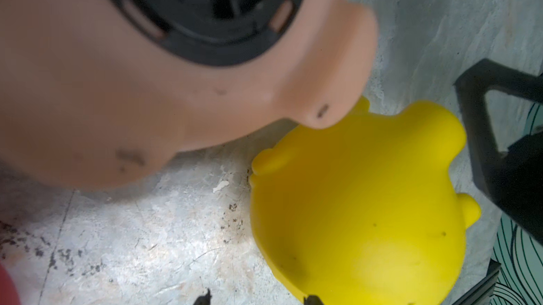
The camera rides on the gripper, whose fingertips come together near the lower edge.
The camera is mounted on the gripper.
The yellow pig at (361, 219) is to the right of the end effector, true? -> Yes.
